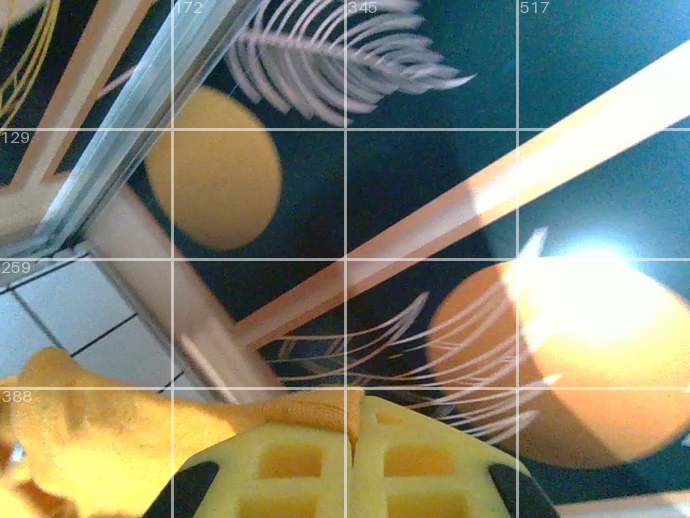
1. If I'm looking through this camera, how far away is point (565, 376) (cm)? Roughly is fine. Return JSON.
{"value_cm": 39}
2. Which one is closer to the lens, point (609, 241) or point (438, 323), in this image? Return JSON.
{"value": "point (609, 241)"}
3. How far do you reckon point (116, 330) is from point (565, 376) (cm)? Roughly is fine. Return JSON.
{"value_cm": 51}
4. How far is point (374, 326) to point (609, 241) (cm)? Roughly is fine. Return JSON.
{"value_cm": 23}
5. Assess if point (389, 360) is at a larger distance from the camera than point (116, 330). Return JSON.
{"value": false}
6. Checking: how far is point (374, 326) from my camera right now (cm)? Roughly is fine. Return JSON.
{"value_cm": 45}
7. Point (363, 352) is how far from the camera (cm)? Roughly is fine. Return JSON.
{"value_cm": 47}
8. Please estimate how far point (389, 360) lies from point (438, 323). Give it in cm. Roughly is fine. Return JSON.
{"value_cm": 8}
